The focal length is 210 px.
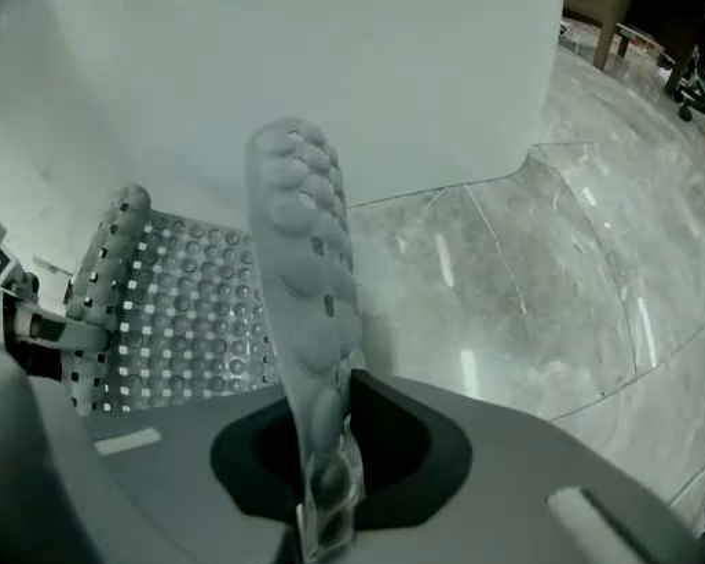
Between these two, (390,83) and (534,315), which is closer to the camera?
(390,83)

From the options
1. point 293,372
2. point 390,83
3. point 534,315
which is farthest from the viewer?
point 534,315

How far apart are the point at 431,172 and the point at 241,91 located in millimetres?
258

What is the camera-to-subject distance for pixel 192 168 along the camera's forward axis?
224mm

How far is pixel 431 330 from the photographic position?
0.774 ft

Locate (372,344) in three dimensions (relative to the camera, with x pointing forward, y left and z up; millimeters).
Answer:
(251, -24, -77)

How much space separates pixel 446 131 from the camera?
205 mm

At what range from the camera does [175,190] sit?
0.25 meters

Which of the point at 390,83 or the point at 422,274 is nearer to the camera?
the point at 390,83

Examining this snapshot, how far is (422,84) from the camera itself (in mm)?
154

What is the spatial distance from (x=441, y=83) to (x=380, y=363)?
1.044ft

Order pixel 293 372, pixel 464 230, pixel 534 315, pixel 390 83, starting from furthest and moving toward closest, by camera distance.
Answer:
pixel 464 230 → pixel 534 315 → pixel 390 83 → pixel 293 372

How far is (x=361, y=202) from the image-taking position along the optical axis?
1.050ft

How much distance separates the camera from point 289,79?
0.476 ft

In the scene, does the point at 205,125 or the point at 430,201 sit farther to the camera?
the point at 430,201

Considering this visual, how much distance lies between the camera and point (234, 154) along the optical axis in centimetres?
21.8

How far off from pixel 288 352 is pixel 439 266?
232 millimetres

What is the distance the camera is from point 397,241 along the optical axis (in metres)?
0.28

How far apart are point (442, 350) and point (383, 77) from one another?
29.6 cm

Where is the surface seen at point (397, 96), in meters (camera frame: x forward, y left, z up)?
(0.168, -0.047, 0.191)

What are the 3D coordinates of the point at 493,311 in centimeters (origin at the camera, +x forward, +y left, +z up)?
(22.0, -16.6, -3.7)

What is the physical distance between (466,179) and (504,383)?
0.924ft

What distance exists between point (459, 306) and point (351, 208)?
0.721 ft
